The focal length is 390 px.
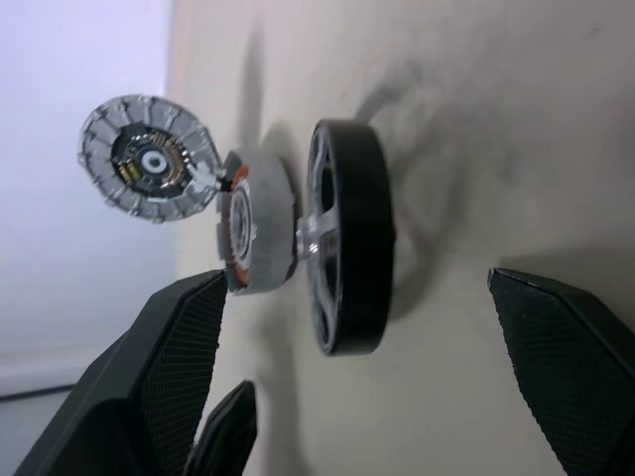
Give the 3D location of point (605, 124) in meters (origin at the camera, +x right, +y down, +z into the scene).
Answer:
(0.062, -0.024, 0.082)

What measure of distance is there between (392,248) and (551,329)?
38mm

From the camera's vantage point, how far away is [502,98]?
0.333 feet

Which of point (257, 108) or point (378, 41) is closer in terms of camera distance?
point (378, 41)

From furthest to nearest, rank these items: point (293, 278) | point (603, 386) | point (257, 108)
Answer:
point (257, 108), point (293, 278), point (603, 386)

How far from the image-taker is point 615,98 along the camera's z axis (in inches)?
3.16

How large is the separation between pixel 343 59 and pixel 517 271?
0.403 ft

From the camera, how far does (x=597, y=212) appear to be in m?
0.084

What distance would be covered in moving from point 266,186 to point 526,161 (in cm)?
14.3

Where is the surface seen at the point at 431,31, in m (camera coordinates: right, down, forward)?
(0.038, -0.066, 0.124)

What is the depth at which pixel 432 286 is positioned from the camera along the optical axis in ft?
0.418

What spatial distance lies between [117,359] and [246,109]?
287 mm

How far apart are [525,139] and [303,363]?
0.178 m

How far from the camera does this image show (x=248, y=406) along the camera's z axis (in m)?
0.253

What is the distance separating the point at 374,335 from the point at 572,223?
56mm

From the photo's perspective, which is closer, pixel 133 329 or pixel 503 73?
pixel 133 329

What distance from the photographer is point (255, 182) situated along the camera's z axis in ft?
0.705

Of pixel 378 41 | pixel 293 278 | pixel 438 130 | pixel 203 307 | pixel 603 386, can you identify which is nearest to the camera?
pixel 603 386

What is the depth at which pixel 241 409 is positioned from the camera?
24.7 cm

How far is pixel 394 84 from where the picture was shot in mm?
142

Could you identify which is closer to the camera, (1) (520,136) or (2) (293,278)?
(1) (520,136)

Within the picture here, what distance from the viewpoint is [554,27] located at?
0.296ft

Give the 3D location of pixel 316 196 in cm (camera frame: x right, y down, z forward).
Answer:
(0.1, -1.3, 12.1)
